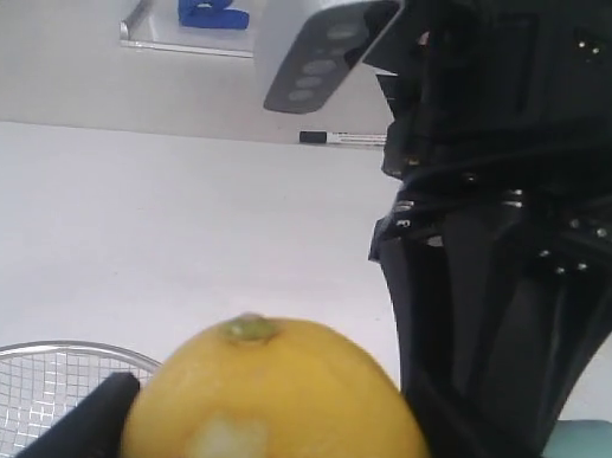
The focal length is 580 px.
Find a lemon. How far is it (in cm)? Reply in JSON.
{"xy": [276, 456], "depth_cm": 8.0}
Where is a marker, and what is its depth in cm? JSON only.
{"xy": [341, 139], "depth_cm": 75.2}
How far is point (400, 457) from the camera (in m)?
0.087
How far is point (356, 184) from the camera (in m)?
0.653
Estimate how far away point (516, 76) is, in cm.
14.3
